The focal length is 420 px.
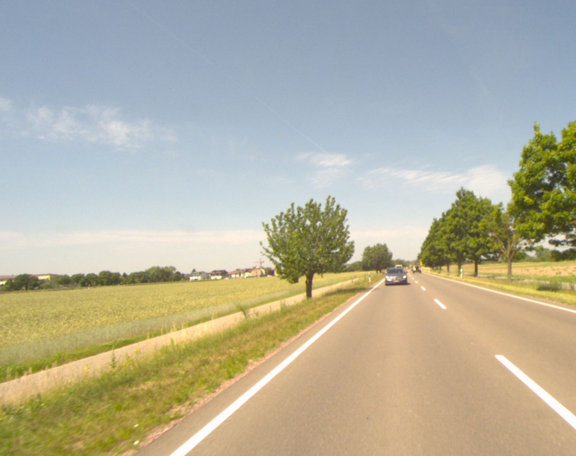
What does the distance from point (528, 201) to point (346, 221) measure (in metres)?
13.1

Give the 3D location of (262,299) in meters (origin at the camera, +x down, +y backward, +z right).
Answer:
(6.39, -38.75, -1.87)

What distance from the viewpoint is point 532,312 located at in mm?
11943

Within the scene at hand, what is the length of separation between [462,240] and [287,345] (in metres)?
42.7

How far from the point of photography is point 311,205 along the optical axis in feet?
91.8

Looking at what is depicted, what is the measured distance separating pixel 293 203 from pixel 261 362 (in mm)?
20336

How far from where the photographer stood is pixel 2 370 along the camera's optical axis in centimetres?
1555

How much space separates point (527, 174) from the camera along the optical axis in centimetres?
1786

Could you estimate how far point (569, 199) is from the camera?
52.7 feet

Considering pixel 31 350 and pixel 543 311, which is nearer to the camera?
pixel 543 311

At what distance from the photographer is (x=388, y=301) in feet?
61.9

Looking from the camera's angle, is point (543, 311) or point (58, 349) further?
point (58, 349)

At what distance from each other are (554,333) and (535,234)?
1265 cm

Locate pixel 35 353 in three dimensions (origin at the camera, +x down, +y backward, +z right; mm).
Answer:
(4472, -17037, -8358)

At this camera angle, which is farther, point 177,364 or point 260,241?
point 260,241

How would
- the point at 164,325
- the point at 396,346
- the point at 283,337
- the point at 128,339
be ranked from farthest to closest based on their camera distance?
the point at 164,325 → the point at 128,339 → the point at 283,337 → the point at 396,346

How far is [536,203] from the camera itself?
710 inches

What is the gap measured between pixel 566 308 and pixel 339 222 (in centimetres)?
1605

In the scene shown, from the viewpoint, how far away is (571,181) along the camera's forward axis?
16.0 m

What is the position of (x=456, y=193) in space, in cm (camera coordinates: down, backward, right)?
(-447, -4857, 2065)

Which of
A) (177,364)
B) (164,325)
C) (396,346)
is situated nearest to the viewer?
(396,346)

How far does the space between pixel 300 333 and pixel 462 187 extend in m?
43.6

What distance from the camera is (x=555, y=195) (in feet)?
55.0
